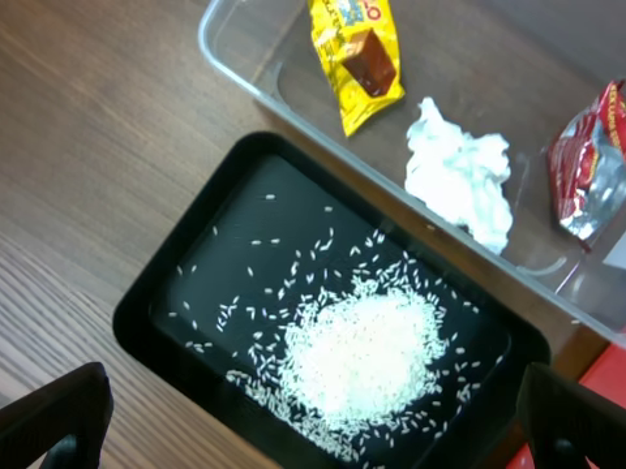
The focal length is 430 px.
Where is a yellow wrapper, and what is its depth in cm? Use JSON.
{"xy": [346, 18], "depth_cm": 27.1}
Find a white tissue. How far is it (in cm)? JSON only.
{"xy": [458, 163], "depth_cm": 29.6}
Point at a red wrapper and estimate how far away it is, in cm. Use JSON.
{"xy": [595, 149], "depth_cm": 27.8}
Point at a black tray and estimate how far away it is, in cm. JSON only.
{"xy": [235, 215], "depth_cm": 33.2}
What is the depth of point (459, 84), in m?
0.327
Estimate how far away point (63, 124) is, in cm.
33.4
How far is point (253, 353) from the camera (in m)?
0.336
